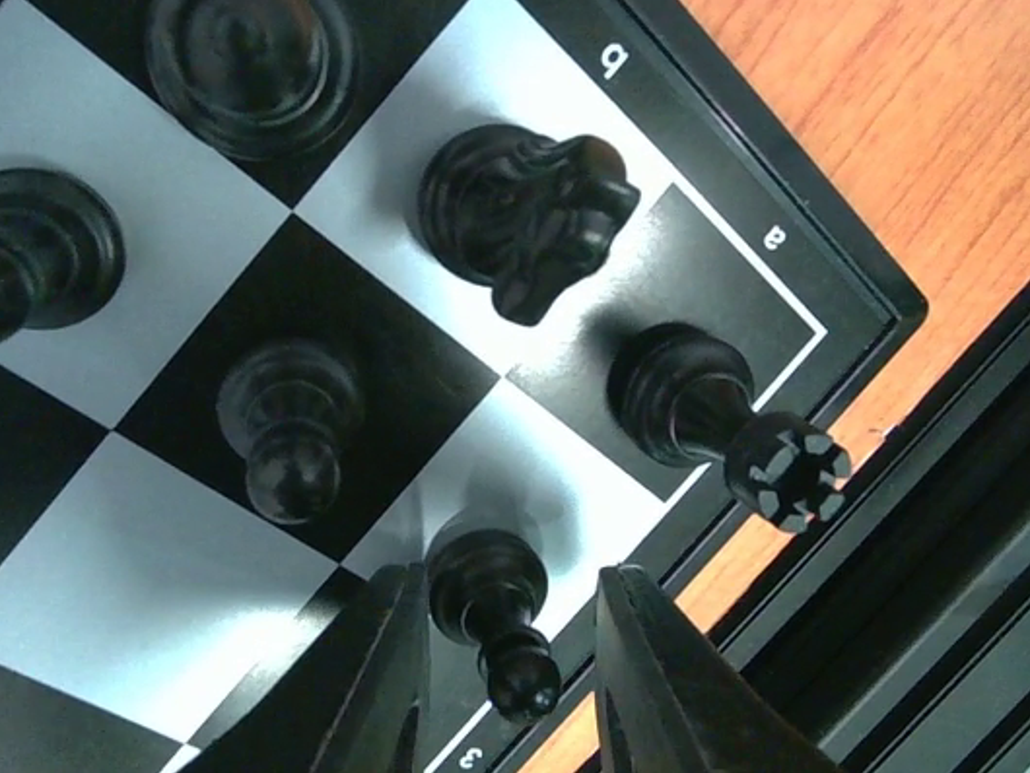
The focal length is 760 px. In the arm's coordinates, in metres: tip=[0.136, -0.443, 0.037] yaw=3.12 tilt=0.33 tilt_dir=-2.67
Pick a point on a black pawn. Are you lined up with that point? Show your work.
Black pawn: pixel (488, 577)
Going straight down, the gripper lands at: (515, 611)
Gap right in the image ≈ -0.003 m
Gap up in the image ≈ 0.004 m
Image right, in the arm's axes = (cos(yaw), sin(yaw)) = (cos(3.12), sin(3.12)) = (-1.000, 0.022)
Image up, in the arm's axes = (-sin(yaw), cos(yaw)) = (-0.022, -1.000)
Move = gap right · image right + gap up · image up = -0.003 · (-1.000, 0.022) + 0.004 · (-0.022, -1.000) = (0.003, -0.004) m
Target = tip + move = (0.136, -0.443) + (0.003, -0.004) = (0.139, -0.447) m
Length of the move = √(0.003² + (-0.004)²) = 0.005 m
Lined up (within 0.02 m)? 0.005 < 0.02, so yes
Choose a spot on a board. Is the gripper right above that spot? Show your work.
Board: pixel (100, 604)
Going straight down, the gripper lands at: (515, 611)
Gap right in the image ≈ -0.049 m
Gap up in the image ≈ 0.004 m
Image right, in the arm's axes = (cos(yaw), sin(yaw)) = (cos(3.12), sin(3.12)) = (-1.000, 0.022)
Image up, in the arm's axes = (-sin(yaw), cos(yaw)) = (-0.022, -1.000)
Move = gap right · image right + gap up · image up = -0.049 · (-1.000, 0.022) + 0.004 · (-0.022, -1.000) = (0.049, -0.005) m
Target = tip + move = (0.136, -0.443) + (0.049, -0.005) = (0.185, -0.448) m
Length of the move = √(0.049² + (-0.005)²) = 0.049 m
Lined up (within 0.02 m)? 0.049 ≥ 0.02, so no
